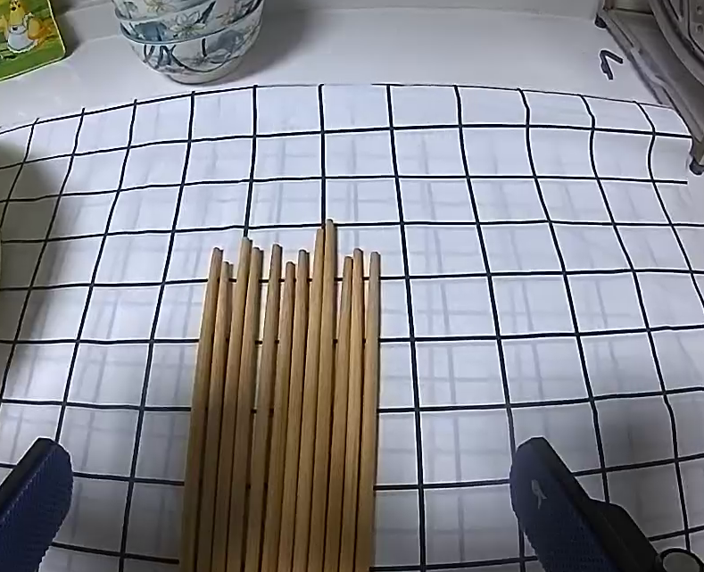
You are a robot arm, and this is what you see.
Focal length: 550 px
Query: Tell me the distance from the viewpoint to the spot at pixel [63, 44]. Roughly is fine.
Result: approximately 47 cm
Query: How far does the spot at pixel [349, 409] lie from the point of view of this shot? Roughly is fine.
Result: approximately 26 cm
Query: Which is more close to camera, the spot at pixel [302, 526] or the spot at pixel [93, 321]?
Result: the spot at pixel [302, 526]
